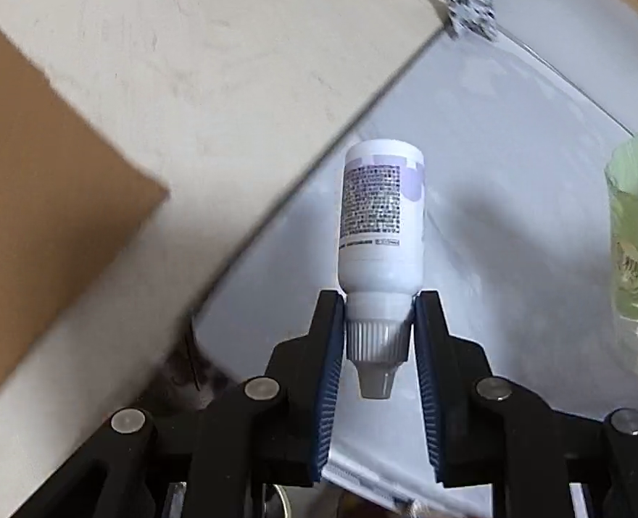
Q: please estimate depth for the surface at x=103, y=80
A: 239 millimetres.
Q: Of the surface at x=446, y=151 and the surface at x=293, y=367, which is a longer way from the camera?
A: My answer is the surface at x=446, y=151.
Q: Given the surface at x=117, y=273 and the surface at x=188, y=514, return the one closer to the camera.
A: The surface at x=188, y=514, it seems.
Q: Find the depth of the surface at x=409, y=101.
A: Its depth is about 298 millimetres.
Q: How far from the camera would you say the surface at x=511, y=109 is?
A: Estimated at 325 millimetres.
